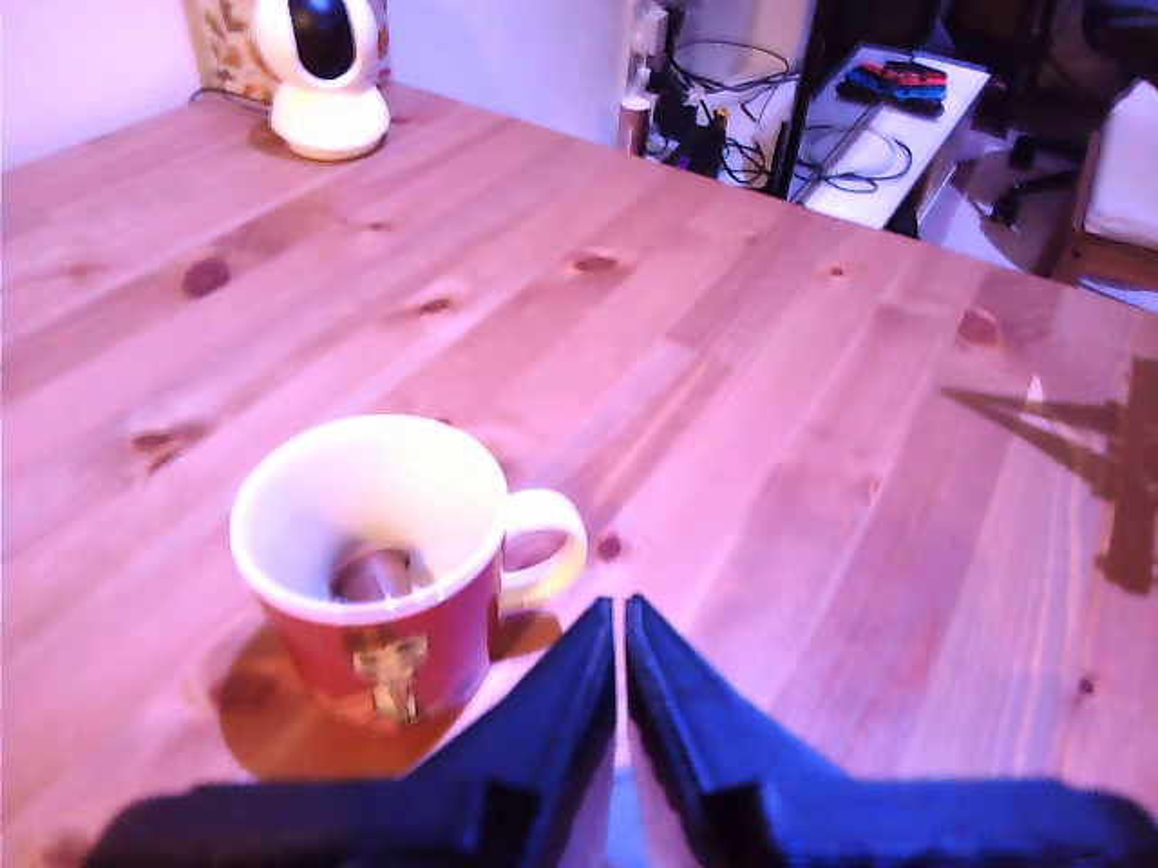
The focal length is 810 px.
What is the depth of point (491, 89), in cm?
100.5
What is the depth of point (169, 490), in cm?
35.8
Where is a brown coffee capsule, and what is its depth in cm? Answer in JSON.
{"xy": [368, 574], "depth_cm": 30.2}
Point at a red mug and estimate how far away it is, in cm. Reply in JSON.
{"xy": [408, 483], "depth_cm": 29.2}
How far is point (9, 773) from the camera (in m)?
0.265
